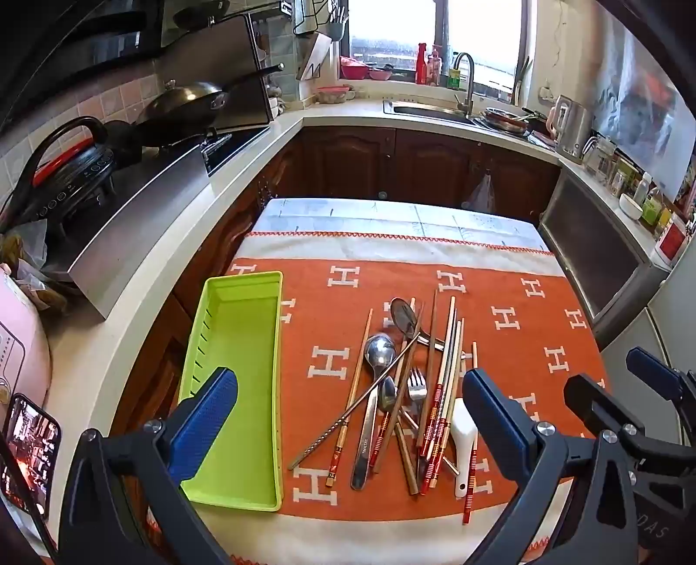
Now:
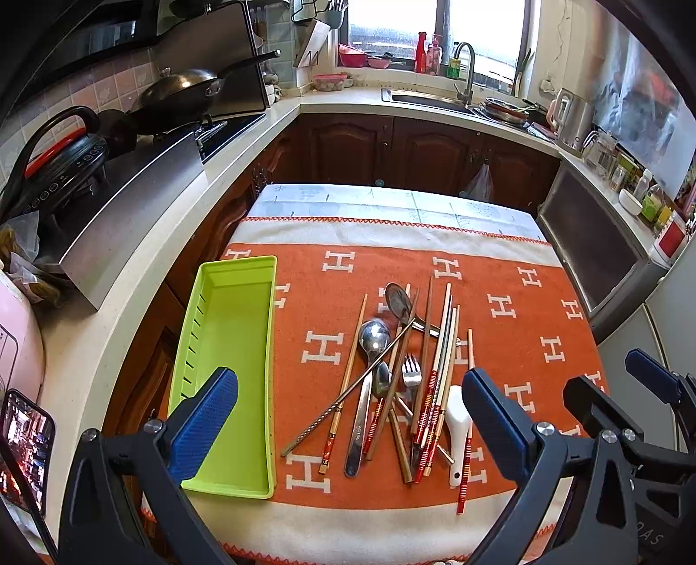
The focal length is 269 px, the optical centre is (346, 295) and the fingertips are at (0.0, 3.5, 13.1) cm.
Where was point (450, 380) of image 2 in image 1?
[455, 393]
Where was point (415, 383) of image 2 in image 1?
[420, 397]
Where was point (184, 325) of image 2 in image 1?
[191, 338]
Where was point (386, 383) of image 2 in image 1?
[392, 397]
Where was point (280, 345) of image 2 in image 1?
[287, 360]
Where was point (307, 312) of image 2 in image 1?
[313, 327]
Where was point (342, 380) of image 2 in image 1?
[348, 394]
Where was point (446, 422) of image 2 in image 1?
[451, 434]
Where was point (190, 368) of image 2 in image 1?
[196, 383]
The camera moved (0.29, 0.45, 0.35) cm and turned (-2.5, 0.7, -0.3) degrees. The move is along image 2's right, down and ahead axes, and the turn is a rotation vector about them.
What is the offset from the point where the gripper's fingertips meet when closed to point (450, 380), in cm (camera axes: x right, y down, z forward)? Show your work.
Same point in image 1: (455, 393)
Lens distortion: too large to triangulate
Estimated depth ≈ 28.6 cm
Right of the camera ≈ 12.1 cm
Down from the camera ≈ 9.9 cm
Offset = (right, down, depth) - fingertips = (12.1, 9.9, 28.6) - (0.0, 3.5, 13.1) = (12.1, 6.4, 15.5) cm
Would the fingertips close on that exact spot? no
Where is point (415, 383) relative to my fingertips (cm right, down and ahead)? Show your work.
Same point in image 1: (420, 397)
Lens distortion: small
Corrected for the turn = (420, 397) rotated by (2.5, -0.7, 0.3) degrees = (415, 384)
Disparity in y = 384 - 383 = 1 px, too small to triangulate
Estimated depth ≈ 28.2 cm
Right of the camera ≈ 7.7 cm
Down from the camera ≈ 9.8 cm
Offset = (right, down, depth) - fingertips = (7.7, 9.8, 28.2) - (0.0, 3.5, 13.1) = (7.7, 6.3, 15.1) cm
Would the fingertips close on that exact spot? no
